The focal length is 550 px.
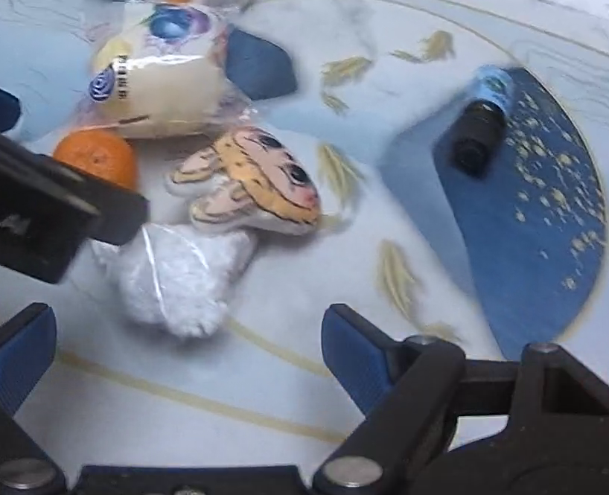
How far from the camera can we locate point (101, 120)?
20.4 cm

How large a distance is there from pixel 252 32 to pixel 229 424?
0.213m

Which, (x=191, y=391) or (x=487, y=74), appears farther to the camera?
(x=487, y=74)

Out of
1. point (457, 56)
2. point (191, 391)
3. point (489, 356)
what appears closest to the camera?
point (191, 391)

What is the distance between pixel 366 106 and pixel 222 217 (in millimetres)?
118

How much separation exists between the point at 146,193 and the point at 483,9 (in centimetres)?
27.2

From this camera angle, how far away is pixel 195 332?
17.7cm

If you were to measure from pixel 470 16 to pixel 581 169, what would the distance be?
13.2 centimetres

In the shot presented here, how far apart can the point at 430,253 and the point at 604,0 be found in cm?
34.2

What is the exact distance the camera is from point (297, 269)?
216mm

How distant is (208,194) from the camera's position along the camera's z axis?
7.68 inches

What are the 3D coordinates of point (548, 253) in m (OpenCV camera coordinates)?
(0.114, 0.005, 0.241)

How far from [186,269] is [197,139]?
72 mm

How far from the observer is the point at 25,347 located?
108 millimetres

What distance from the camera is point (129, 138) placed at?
21.2cm

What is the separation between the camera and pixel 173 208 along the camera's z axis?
0.210 metres

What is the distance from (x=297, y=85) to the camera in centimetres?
27.3

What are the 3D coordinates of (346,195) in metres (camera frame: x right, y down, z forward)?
(0.018, -0.022, 0.240)

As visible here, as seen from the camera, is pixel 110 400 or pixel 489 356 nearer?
pixel 110 400

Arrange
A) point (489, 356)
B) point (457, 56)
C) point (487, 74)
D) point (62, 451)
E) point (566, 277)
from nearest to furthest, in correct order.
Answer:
1. point (62, 451)
2. point (489, 356)
3. point (566, 277)
4. point (487, 74)
5. point (457, 56)

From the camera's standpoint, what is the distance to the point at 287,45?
0.290m

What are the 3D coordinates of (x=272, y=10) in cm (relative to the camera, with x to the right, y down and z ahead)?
(-1.5, -13.9, 30.7)

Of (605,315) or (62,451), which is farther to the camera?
(605,315)
